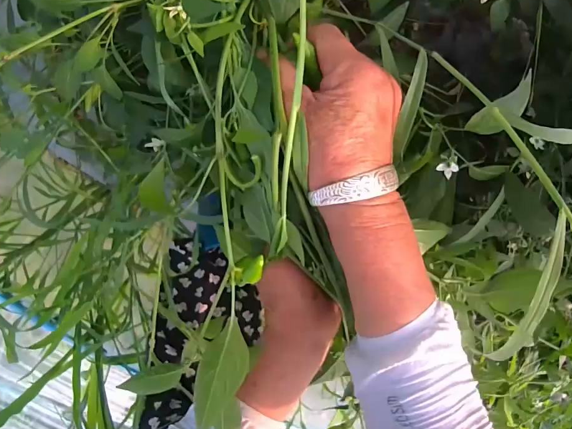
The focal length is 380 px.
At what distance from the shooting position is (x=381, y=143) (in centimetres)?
21.3

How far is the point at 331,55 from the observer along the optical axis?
20.7 cm

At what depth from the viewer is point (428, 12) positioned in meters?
0.390

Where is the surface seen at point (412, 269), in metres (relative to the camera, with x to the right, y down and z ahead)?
(0.071, 0.031, 0.207)

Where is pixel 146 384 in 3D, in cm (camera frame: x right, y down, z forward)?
(-10.0, 12.1, 24.2)

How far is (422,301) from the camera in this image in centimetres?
20.8

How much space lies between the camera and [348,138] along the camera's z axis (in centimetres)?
20.1

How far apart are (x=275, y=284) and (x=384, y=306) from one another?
0.094 meters

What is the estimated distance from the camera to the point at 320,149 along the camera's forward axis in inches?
8.06

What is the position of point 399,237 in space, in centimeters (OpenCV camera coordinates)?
(6.3, 1.3, 20.9)

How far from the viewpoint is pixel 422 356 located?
0.194m

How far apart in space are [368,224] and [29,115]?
55.5 cm

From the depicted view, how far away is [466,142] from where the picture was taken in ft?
1.247

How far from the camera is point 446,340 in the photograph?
20.4 cm

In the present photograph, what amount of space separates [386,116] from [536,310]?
13.5cm
